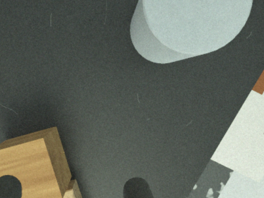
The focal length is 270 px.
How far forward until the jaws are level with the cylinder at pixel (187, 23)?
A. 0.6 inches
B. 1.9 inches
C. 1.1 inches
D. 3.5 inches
A. 0.6 inches
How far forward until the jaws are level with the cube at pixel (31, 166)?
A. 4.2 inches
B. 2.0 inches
B. 2.0 inches
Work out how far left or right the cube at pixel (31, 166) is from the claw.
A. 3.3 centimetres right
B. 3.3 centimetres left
B. 3.3 centimetres left
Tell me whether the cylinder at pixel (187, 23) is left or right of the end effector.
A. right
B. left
A. right
